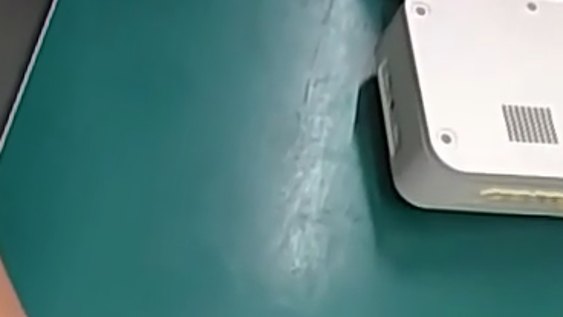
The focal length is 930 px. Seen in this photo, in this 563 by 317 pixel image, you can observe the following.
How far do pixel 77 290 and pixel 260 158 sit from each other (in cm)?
11.2

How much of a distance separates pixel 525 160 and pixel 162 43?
19.7 cm

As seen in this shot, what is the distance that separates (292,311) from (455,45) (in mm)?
145

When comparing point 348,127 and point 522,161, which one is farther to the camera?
point 348,127

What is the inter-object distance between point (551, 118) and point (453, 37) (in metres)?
0.06

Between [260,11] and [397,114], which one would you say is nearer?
[397,114]

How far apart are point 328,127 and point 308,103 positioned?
0.057 ft

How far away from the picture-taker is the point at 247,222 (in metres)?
0.45

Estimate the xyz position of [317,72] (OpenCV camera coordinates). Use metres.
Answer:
(0.019, -0.045, 0.493)

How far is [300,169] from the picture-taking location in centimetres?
46.6

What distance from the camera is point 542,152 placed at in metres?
0.42

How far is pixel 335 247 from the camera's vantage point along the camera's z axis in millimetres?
451

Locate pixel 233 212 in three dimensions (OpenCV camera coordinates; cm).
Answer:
(-2.4, 2.6, 45.1)

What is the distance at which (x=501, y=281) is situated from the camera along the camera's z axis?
0.47 meters

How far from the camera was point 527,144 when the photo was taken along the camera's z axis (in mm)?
422

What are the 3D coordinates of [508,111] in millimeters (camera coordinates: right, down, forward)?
(101, -22, 431)

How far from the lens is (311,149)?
18.57 inches

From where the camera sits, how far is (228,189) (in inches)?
17.95

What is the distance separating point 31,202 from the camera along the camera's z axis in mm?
449

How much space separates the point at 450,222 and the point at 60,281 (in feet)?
0.63
